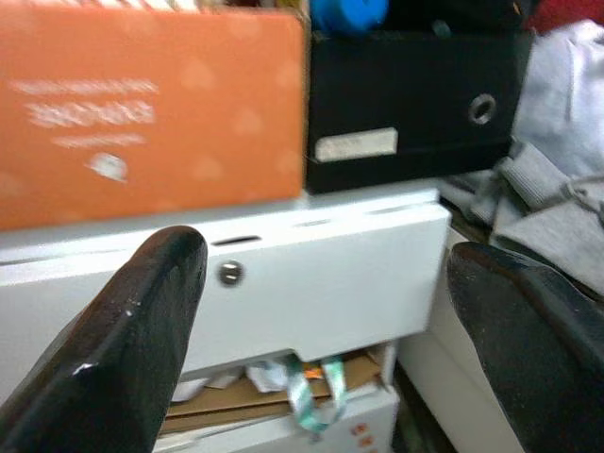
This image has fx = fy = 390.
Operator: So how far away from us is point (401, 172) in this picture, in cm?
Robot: About 33.3 centimetres
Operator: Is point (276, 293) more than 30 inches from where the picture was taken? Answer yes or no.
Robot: No
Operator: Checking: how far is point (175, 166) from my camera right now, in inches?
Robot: About 10.8 inches
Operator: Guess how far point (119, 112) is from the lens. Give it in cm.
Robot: About 24.8 centimetres
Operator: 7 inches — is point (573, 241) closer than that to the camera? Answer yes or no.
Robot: No
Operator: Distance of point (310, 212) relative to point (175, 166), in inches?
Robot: About 4.7 inches
